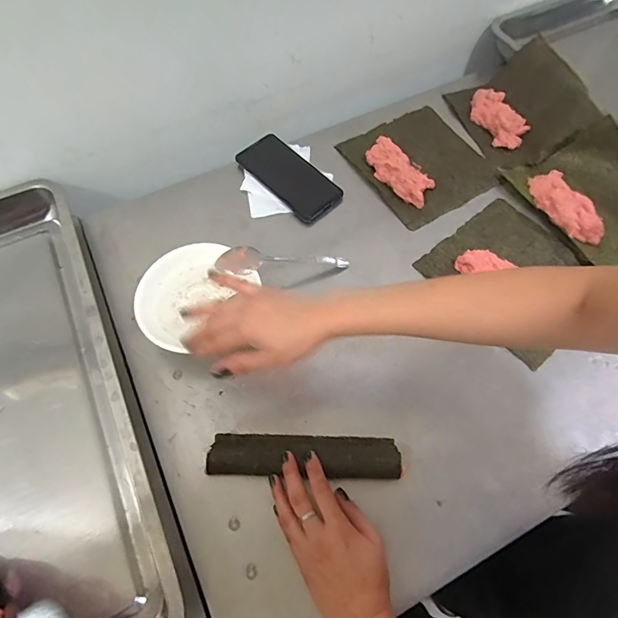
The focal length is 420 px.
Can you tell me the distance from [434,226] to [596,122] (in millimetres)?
278

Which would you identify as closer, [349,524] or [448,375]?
[349,524]

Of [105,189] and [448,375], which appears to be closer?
[448,375]

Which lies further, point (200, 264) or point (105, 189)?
point (105, 189)

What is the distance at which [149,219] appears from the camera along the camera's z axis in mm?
608

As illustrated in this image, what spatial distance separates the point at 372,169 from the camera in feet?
2.071

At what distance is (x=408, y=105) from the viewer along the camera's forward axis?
0.697m

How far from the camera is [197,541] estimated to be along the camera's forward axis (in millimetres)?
416

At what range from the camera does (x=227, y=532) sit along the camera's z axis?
0.419 meters

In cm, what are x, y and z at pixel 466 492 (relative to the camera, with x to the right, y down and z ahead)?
(16.4, 19.0, 43.8)

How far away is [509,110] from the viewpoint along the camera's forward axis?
0.653 meters

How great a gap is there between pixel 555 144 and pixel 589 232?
0.150m

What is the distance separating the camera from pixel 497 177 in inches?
24.37

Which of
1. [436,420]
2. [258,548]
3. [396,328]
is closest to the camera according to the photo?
[396,328]

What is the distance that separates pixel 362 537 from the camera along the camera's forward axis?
1.259ft

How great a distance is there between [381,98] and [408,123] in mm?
107

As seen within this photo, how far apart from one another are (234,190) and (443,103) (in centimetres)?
37.8

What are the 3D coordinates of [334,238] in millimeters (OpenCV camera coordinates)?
(36, -99, 593)

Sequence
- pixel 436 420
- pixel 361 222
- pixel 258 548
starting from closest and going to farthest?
pixel 258 548 < pixel 436 420 < pixel 361 222

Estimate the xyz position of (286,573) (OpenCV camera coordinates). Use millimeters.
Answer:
(-22, 256, 408)

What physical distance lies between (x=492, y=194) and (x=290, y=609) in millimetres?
570

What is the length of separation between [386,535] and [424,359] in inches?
7.54

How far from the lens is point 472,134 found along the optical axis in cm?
66.8
